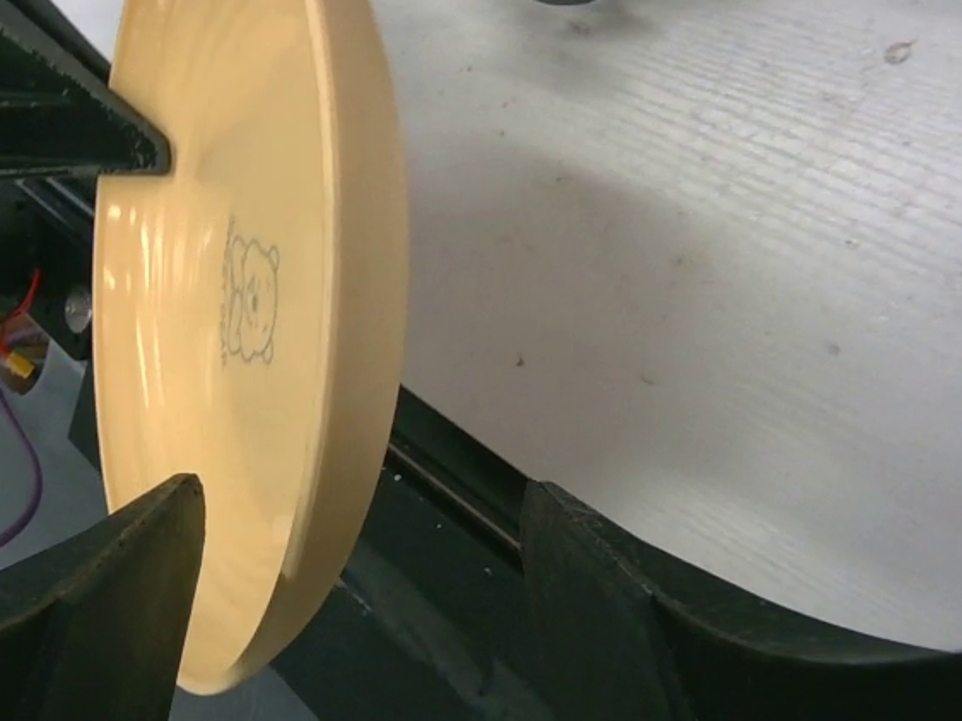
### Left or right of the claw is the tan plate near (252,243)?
left

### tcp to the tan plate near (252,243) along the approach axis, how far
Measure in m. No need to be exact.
0.08

